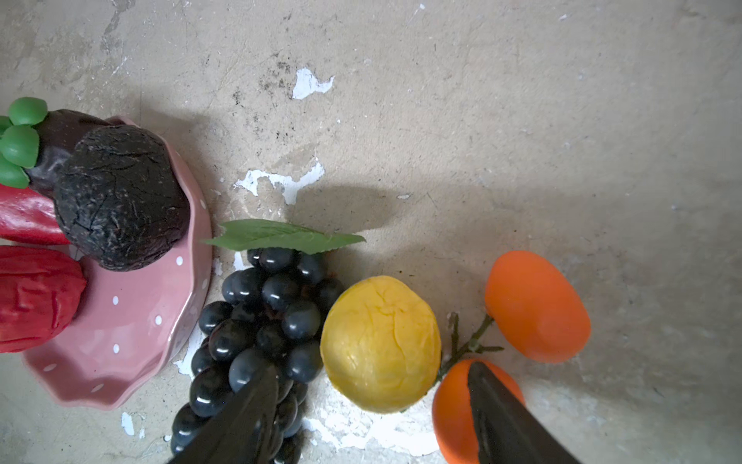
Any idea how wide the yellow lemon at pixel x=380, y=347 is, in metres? ~0.051 m
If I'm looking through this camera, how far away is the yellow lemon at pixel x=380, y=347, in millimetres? ~104 mm
